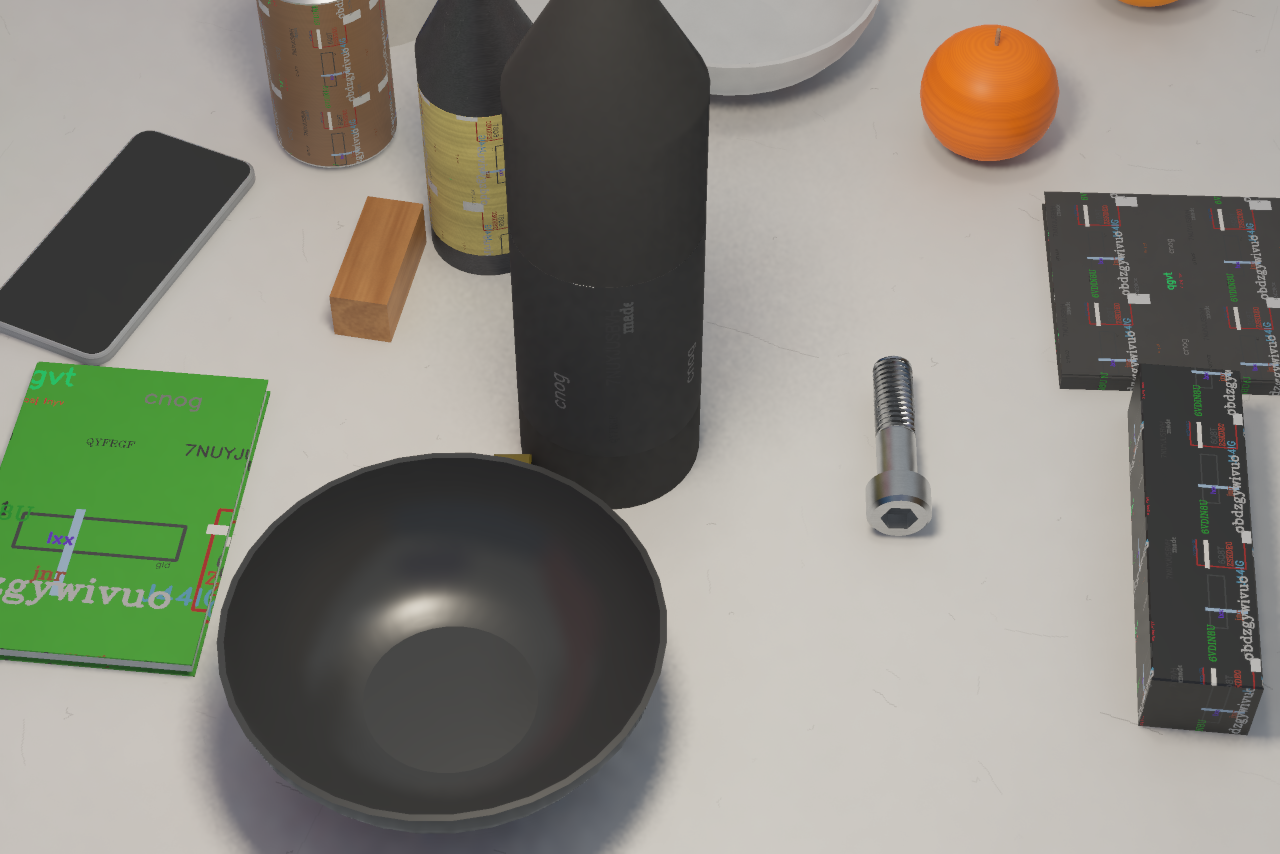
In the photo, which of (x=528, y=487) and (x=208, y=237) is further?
(x=208, y=237)

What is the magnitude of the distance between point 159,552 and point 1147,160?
22.53 inches

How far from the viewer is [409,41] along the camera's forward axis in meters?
1.372

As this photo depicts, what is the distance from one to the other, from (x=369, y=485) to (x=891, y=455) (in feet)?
0.814

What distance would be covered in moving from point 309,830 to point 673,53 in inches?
14.48

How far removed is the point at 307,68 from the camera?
1247 millimetres

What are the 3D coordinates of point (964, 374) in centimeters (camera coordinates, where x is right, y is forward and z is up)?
(16.3, 121.1, 2.6)

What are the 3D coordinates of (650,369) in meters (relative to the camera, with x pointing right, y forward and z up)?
(0.005, 1.084, 0.026)

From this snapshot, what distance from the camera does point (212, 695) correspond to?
3.564ft

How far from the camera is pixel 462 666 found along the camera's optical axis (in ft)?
3.582

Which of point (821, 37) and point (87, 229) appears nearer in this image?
point (87, 229)

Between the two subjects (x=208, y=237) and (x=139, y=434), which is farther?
(x=208, y=237)

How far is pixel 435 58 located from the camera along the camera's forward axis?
1.157 m

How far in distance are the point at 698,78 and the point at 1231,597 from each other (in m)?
0.336

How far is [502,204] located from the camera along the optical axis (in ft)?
3.992

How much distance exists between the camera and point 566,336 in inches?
41.97

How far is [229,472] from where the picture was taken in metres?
1.157
